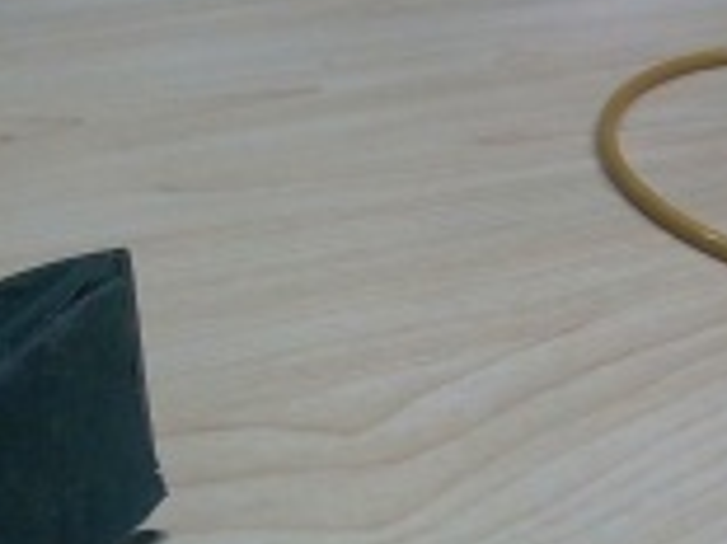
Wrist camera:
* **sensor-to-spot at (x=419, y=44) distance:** 371 mm
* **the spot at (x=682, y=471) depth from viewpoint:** 186 mm
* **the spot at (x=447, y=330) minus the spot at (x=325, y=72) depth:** -123 mm
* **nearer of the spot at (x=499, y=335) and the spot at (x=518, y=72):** the spot at (x=499, y=335)
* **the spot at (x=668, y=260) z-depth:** 247 mm
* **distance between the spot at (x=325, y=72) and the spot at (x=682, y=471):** 208 mm
